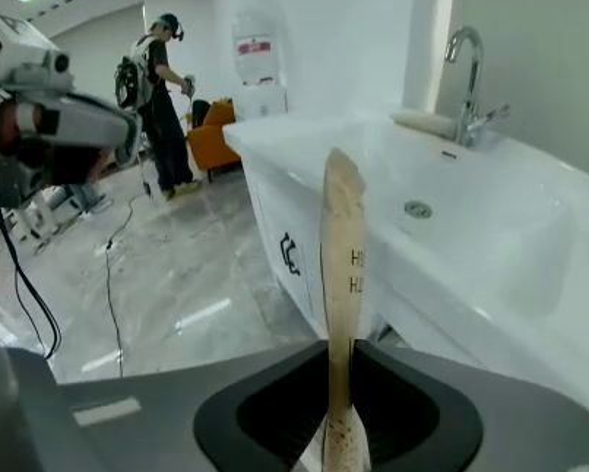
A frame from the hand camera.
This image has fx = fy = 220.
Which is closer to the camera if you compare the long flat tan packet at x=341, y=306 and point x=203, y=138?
the long flat tan packet at x=341, y=306
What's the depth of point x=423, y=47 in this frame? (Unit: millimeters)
485 mm
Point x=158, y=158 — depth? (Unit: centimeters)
195.8 cm
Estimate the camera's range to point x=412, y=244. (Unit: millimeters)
180 mm
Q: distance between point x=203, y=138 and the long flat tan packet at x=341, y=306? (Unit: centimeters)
239.0 cm
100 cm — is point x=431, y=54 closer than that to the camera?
yes
